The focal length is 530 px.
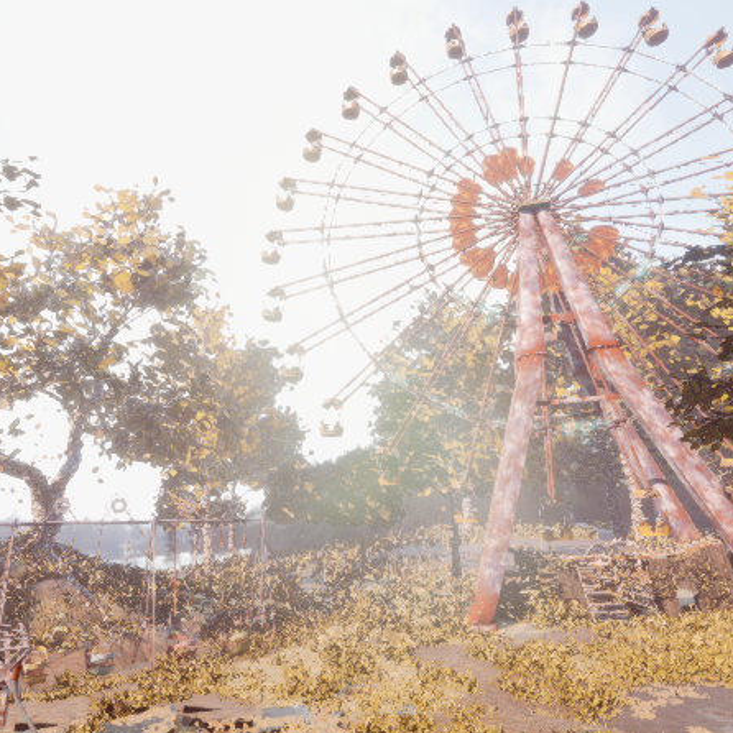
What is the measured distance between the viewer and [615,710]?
18.0 metres

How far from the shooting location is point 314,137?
47.9 m

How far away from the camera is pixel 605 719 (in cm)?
1726

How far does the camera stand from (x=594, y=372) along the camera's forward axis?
39758 millimetres

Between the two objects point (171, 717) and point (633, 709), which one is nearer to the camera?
point (171, 717)

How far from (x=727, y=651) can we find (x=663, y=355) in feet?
133

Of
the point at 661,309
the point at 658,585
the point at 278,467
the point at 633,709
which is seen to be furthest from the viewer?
the point at 278,467

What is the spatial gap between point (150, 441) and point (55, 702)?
30.4 m

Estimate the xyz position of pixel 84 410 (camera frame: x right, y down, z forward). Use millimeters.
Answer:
(-22021, 3301, 39622)

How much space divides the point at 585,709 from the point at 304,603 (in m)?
25.2

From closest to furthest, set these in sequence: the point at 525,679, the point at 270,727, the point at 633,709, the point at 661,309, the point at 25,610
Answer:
the point at 270,727 → the point at 633,709 → the point at 525,679 → the point at 25,610 → the point at 661,309

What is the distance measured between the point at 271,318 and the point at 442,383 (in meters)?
16.5

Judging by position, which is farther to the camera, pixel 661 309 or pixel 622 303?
pixel 622 303

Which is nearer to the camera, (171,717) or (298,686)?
(171,717)

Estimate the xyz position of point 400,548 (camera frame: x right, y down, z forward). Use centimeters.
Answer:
(385, 2230, 6799)

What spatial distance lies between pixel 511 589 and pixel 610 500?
39.3m

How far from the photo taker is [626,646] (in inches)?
1032

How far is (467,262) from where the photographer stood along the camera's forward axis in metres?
42.4

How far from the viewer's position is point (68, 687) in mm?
20461

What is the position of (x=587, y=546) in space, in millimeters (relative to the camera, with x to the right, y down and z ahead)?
(24964, 20279, 64343)

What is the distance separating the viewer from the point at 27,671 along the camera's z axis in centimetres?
2223

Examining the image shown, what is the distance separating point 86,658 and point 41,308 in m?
24.0

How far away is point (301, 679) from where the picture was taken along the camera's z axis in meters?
20.0
